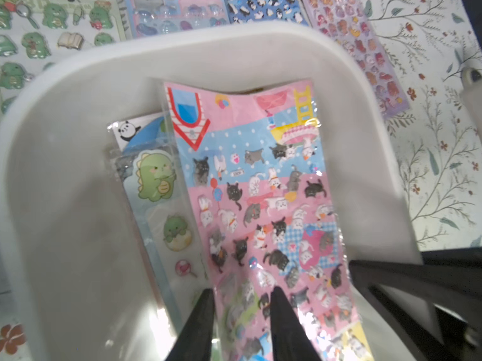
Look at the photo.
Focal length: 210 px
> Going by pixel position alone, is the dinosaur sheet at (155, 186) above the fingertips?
Yes.
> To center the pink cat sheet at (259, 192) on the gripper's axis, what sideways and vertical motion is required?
The gripper should go 10mm to the right and 32mm up.
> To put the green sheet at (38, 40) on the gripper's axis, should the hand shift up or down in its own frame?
For pointing at the green sheet at (38, 40), the required vertical shift in the gripper frame is up.
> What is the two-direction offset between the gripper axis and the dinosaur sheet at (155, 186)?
The sideways and vertical offset from the gripper's axis to the dinosaur sheet at (155, 186) is 45mm to the left and 34mm up.
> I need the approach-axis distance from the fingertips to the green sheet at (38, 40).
127mm or so.
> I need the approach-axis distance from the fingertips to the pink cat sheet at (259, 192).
34mm or so.
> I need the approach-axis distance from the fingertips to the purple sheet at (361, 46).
247mm or so.
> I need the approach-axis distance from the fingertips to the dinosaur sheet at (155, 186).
36mm or so.
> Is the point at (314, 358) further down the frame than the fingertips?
Yes.
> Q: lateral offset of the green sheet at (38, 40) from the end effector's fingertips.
Should be 156mm to the left.
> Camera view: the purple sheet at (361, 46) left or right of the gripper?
Right for the purple sheet at (361, 46).
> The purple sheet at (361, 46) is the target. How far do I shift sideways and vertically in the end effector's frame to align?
In the gripper frame, pointing the fingers straight at the purple sheet at (361, 46) calls for a shift of 152mm to the right and 108mm up.
